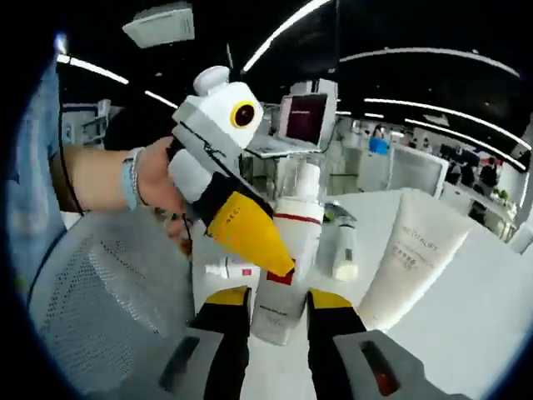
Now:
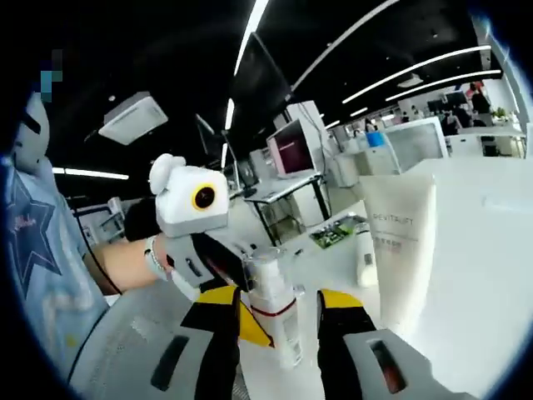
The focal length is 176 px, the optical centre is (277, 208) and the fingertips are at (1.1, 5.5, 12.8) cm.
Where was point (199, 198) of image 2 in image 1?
[239, 114]
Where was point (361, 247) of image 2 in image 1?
[343, 240]
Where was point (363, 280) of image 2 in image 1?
[339, 273]
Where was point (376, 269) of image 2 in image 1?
[359, 269]
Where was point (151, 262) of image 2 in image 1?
[126, 182]
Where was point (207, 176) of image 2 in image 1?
[251, 100]
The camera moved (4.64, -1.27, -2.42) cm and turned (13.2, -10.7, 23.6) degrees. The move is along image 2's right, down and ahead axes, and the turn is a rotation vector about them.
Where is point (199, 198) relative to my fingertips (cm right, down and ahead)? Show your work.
In image 1: (239, 114)
Lens distortion: large, but it has little effect on this depth
Without the rotation = (239, 114) rotated by (-13.2, 10.7, -23.6) degrees = (251, 176)
Parallax in x = 251 - 199 = 52 px
Pixels from centre = 251 - 277 = -26 px
Depth = (focal length × move right - pixels from centre × move ahead) / parallax = (176 × 4.64 - (-26) × (-2.42)) / 52 = (816.64 - 62.92) / 52 = 753.72 / 52 = 14.5 cm
Right of the camera ≈ -6.9 cm
Down from the camera ≈ -0.9 cm
Offset = (right, down, depth) - fingertips = (-6.9, -0.9, 14.5) - (1.1, 5.5, 12.8) = (-8.0, -6.4, 1.7) cm
Between the fingers? no
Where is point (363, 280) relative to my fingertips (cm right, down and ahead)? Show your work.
In image 1: (339, 273)
Lens distortion: too large to triangulate
Depth by eye ≈ 22.5 cm
Right of the camera ≈ 12.9 cm
Down from the camera ≈ 10.8 cm
Offset = (right, down, depth) - fingertips = (12.9, 10.8, 22.5) - (1.1, 5.5, 12.8) = (11.8, 5.3, 9.7) cm
Between the fingers? no
